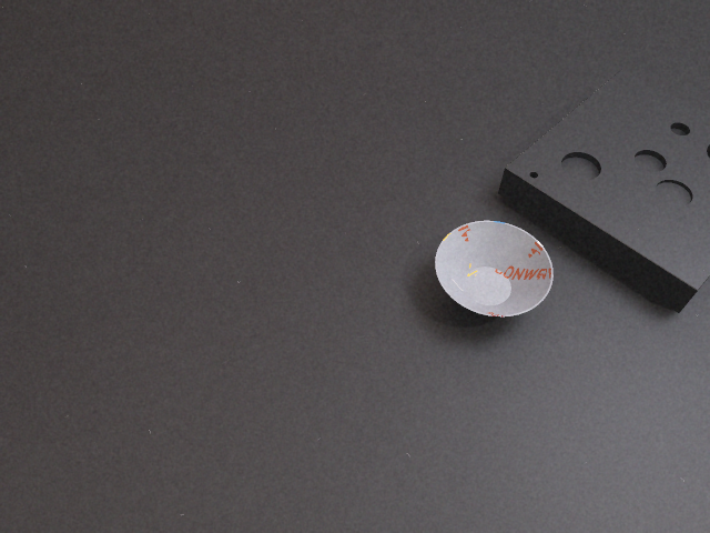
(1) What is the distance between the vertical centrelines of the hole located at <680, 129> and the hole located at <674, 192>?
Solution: 7.8 centimeters.
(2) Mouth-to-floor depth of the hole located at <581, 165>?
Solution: 0.6 centimeters.
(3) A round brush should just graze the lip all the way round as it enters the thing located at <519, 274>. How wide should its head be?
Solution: 8.5 centimeters.
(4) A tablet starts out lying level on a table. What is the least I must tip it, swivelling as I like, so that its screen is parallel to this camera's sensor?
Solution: 35°.
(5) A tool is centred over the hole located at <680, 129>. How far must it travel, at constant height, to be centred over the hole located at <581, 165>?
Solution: 10.4 centimeters.
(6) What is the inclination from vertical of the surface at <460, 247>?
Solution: 42°.
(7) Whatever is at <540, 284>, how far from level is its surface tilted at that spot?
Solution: 49°.
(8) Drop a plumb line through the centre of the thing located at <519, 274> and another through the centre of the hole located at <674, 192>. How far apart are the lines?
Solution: 16.8 centimeters.
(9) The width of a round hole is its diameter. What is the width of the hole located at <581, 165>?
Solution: 3.3 centimeters.
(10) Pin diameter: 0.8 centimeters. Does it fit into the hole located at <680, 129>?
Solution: Yes.
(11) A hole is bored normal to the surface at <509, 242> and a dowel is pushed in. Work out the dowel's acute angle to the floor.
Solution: 42°.
